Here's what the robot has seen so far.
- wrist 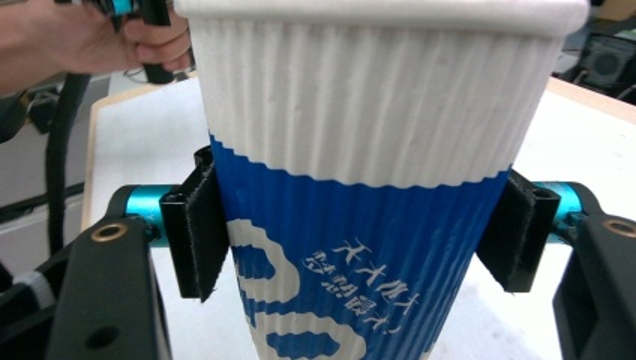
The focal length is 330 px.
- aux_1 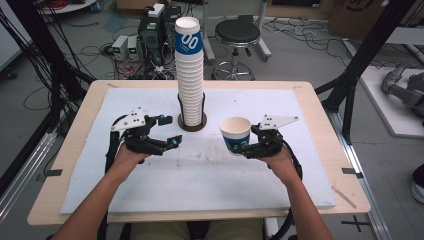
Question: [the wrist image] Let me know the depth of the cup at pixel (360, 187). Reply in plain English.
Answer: It's roughly 60 mm from the lens.

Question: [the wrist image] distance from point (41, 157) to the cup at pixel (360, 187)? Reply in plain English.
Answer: Straight line: 2089 mm.

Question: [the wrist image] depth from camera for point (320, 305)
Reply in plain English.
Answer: It's roughly 76 mm from the lens.

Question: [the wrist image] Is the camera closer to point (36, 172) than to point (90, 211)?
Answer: Nope

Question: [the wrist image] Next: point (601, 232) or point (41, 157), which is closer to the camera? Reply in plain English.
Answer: The closer one is point (601, 232).

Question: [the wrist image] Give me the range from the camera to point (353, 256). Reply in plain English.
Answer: Looks like 68 mm.

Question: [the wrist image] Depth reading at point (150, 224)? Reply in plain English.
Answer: Somewhere near 81 mm.

